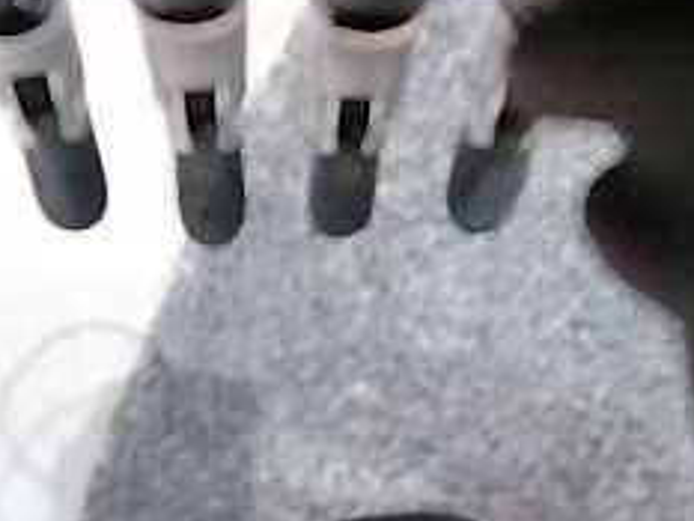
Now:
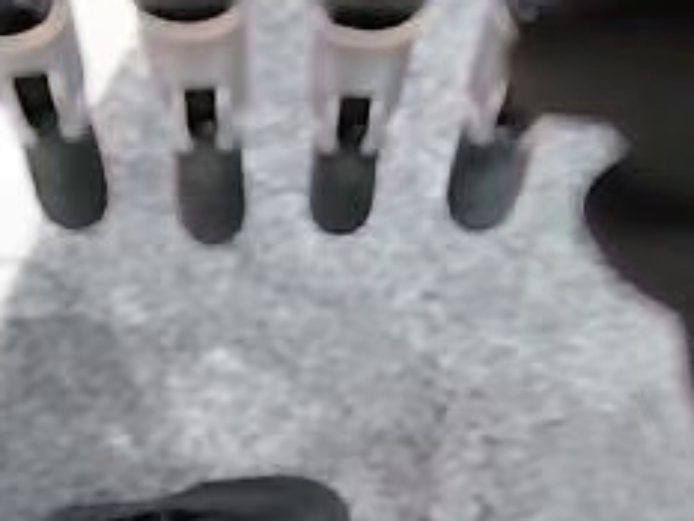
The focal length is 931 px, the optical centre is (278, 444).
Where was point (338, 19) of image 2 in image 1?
on the gripper
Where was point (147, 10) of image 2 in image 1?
on the gripper
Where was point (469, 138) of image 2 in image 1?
on the gripper
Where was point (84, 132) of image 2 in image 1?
on the gripper
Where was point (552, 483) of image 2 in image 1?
out of view
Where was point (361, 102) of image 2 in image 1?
on the gripper
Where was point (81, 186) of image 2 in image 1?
on the gripper
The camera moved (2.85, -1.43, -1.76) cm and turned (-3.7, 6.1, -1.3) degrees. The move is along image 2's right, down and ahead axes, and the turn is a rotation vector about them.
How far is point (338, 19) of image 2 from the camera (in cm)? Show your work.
Same point in image 1: it moves with the camera, so can't triangulate
Depth by eye ≈ 12.6 cm
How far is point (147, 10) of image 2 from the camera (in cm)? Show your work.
Same point in image 1: it moves with the camera, so can't triangulate
Depth by eye ≈ 11.2 cm
